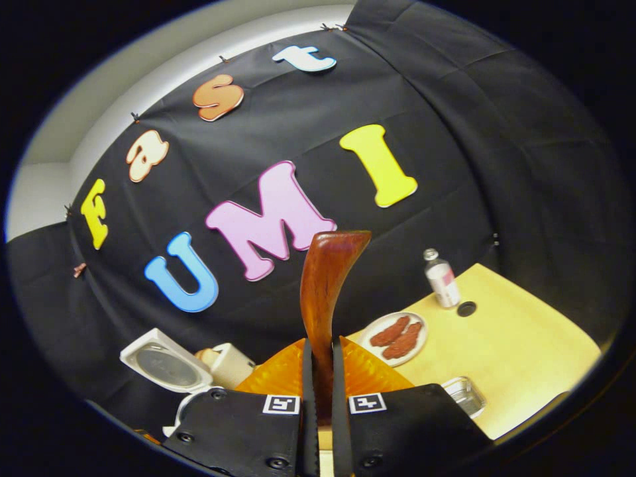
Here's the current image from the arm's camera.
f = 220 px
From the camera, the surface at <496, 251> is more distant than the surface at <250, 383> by 59.0 centimeters.
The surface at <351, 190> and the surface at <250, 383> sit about 63.2 centimeters from each other.
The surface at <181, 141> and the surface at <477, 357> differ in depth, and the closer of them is the surface at <477, 357>.
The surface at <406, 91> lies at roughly 58.1 centimeters from the camera.
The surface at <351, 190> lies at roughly 64.1 centimeters from the camera.
